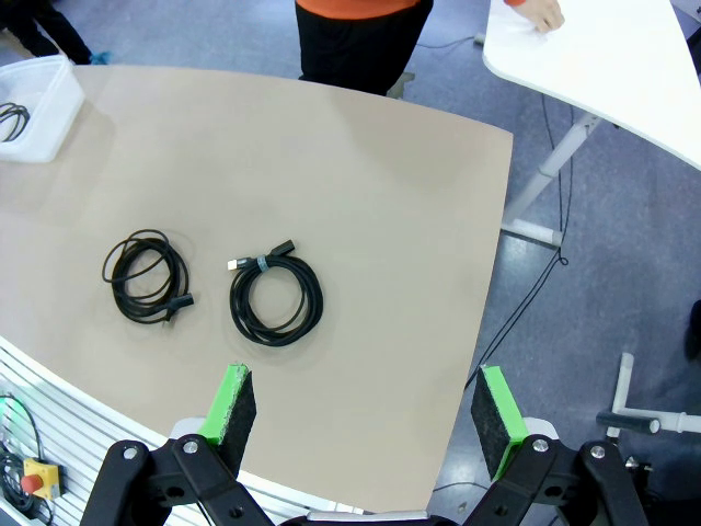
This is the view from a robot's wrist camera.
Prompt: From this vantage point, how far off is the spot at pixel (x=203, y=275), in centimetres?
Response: That's 54.4 cm.

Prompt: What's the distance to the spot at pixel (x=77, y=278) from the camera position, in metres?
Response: It's roughly 0.549 m from the lens.

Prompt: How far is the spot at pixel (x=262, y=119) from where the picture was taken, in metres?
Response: Maybe 0.603 m.

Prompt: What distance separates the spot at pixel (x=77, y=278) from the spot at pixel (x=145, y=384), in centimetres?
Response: Around 22.1 cm.

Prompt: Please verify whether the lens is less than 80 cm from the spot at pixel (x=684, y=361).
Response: no

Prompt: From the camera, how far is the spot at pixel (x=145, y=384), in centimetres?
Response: Estimated at 50.7 cm.

